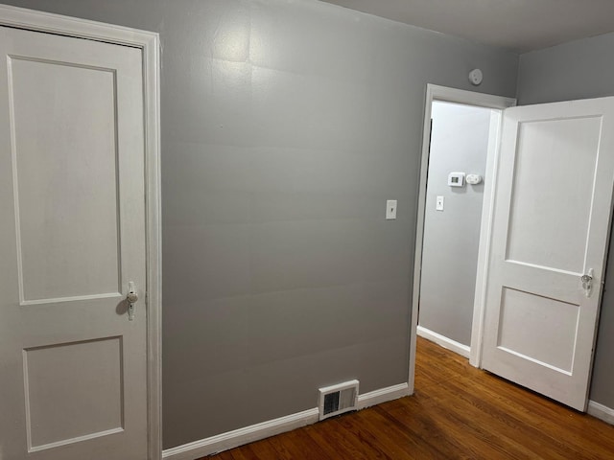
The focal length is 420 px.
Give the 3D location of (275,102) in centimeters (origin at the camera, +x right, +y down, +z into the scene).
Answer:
(-16, -65, 213)

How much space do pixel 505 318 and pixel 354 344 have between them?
129 centimetres

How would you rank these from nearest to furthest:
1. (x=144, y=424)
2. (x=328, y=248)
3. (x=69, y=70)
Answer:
1. (x=69, y=70)
2. (x=144, y=424)
3. (x=328, y=248)

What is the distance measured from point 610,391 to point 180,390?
8.50 feet

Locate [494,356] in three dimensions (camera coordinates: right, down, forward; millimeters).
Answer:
(1428, 960, 3186)

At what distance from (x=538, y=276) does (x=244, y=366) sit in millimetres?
2076

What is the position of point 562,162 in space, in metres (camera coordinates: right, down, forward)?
(1.67, -0.44, 2.73)

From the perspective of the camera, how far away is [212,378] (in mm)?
2154

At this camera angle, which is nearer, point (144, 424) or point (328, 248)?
point (144, 424)

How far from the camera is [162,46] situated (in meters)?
1.84

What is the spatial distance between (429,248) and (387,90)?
181 cm

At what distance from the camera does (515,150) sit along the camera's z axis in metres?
2.96

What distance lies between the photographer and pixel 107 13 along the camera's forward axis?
1.72 meters

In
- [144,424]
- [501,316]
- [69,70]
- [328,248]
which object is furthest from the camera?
[501,316]

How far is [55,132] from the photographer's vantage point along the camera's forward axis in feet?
5.55

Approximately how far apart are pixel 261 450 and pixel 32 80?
205 cm

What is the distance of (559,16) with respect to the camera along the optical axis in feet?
7.56

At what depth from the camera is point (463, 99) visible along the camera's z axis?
276cm

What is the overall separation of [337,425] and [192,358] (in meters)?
1.01

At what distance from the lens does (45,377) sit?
5.91ft

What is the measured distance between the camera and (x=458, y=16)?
2.34m

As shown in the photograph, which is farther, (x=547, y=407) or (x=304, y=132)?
(x=547, y=407)
